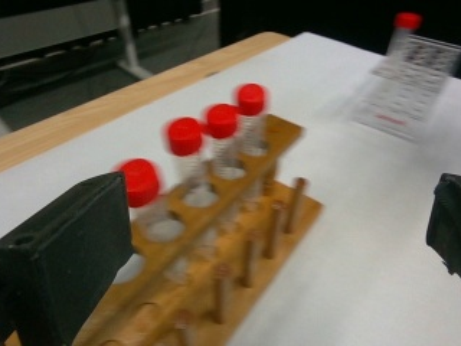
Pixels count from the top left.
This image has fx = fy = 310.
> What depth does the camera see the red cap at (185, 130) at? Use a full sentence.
The red cap at (185, 130) sits 6.3 in from the camera.
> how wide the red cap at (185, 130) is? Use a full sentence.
The red cap at (185, 130) measures 0.7 in across.
